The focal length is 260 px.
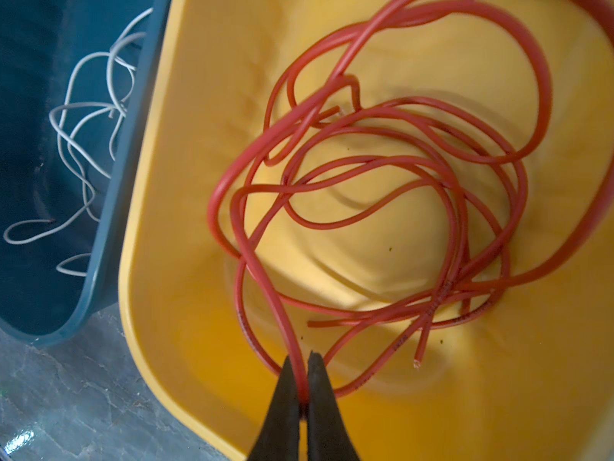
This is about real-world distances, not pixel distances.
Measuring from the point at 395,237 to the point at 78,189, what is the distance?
232mm

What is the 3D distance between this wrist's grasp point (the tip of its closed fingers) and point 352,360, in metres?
0.06

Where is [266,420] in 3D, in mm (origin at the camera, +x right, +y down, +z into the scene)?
(-11, 45, 67)

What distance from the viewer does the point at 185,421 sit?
105mm

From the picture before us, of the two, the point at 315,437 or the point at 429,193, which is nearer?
the point at 315,437

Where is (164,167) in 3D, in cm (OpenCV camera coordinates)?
(-5.8, -2.4, 10.3)

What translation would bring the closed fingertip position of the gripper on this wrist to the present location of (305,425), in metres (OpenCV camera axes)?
(0.003, 0.001, -0.026)

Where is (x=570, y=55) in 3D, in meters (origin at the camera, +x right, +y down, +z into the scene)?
(0.111, -0.069, 0.109)

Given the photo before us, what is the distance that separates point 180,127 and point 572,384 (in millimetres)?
154

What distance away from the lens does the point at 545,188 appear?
0.11 metres

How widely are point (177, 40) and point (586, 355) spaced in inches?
6.31

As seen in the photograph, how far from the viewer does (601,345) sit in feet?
0.24

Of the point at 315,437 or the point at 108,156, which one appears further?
the point at 108,156

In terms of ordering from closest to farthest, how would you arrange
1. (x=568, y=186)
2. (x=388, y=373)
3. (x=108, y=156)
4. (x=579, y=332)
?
(x=579, y=332)
(x=568, y=186)
(x=388, y=373)
(x=108, y=156)

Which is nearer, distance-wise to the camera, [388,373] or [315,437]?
[315,437]

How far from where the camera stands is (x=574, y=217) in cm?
9.6

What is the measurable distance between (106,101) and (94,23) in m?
0.05

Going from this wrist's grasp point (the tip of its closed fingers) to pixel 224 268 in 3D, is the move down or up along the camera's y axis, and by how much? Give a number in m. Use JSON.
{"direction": "up", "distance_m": 0.026}

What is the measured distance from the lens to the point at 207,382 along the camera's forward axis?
117 millimetres

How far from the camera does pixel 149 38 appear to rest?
91 mm

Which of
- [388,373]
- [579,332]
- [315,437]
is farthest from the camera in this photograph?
[388,373]

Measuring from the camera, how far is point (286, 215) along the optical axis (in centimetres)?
15.0

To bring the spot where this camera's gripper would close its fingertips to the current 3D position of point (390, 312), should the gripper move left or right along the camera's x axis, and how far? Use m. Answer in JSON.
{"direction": "right", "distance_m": 0.046}

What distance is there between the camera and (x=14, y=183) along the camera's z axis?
189 millimetres

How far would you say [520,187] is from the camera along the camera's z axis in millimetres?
115

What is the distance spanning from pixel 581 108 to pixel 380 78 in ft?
0.27
